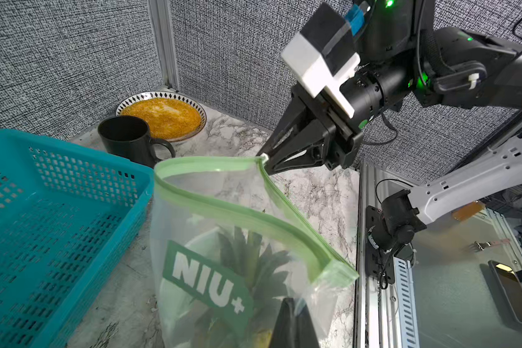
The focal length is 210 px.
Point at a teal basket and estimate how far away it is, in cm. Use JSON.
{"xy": [67, 195], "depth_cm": 38.5}
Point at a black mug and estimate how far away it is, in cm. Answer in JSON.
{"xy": [123, 131], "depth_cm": 42.8}
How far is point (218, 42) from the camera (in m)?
0.608
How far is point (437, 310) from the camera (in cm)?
47.4
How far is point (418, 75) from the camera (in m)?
0.227
